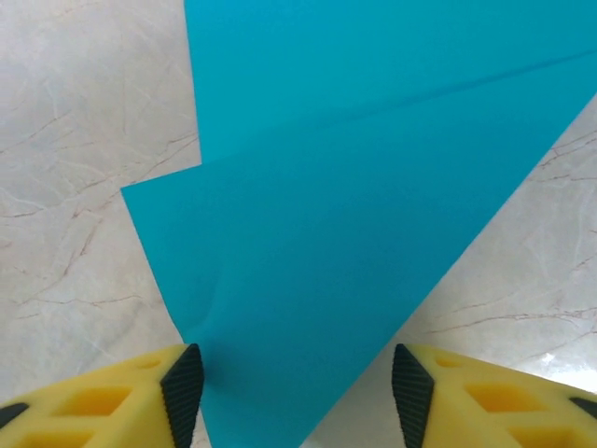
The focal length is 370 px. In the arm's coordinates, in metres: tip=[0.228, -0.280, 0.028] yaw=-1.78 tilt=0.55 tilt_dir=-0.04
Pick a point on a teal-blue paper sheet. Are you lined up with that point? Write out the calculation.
Teal-blue paper sheet: pixel (371, 130)
Going straight down, the gripper lands at: (300, 351)
Gap right in the image ≈ 0.021 m
Gap up in the image ≈ 0.063 m
Image right, in the arm's axes = (cos(yaw), sin(yaw)) = (cos(-1.78), sin(-1.78)) = (-0.208, -0.978)
Image up, in the arm's axes = (-sin(yaw), cos(yaw)) = (0.978, -0.208)
Move = gap right * image right + gap up * image up = 0.021 * (-0.208, -0.978) + 0.063 * (0.978, -0.208) = (0.057, -0.034) m
Target = tip + move = (0.228, -0.280) + (0.057, -0.034) = (0.285, -0.314) m
Distance to move = sqrt(0.057^2 + (-0.034)^2) = 0.066 m
Lined up (within 0.02 m)? 0.066 >= 0.02, so no
